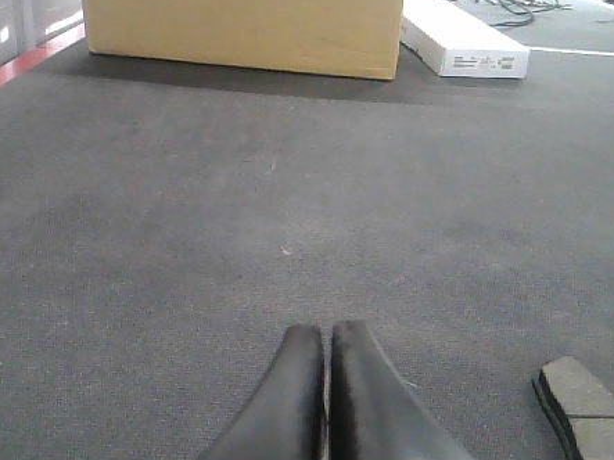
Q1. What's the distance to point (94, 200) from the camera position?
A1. Approximately 22.5 inches.

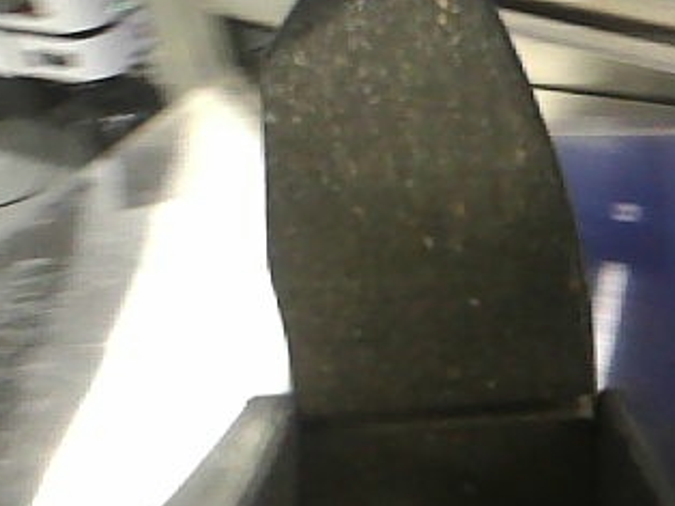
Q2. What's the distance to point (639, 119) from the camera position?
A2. Approximately 25.4 inches.

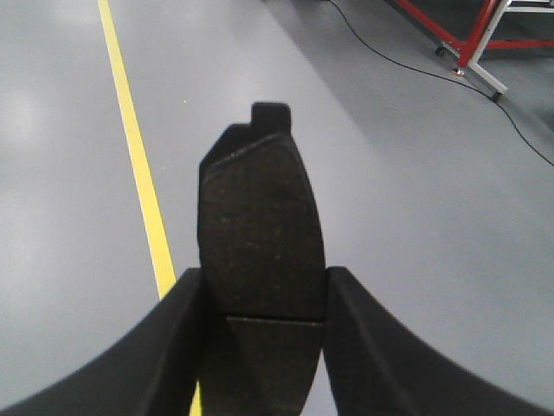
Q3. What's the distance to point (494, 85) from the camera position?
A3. Approximately 97.0 inches.

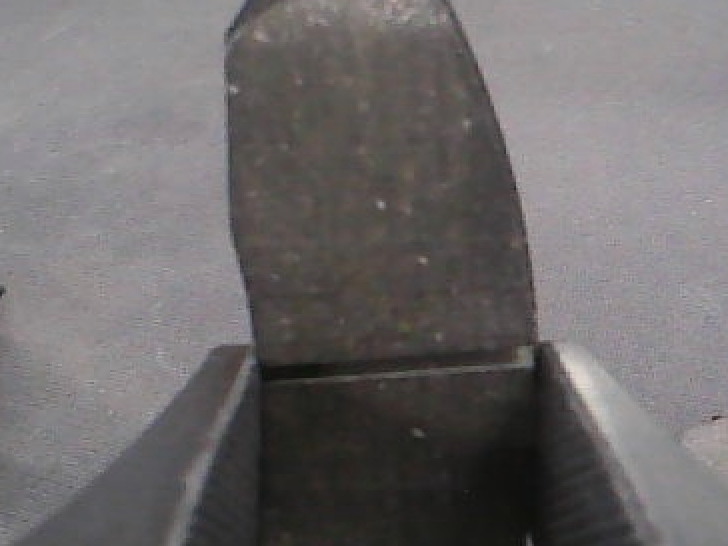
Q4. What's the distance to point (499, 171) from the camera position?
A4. Approximately 4.7 inches.

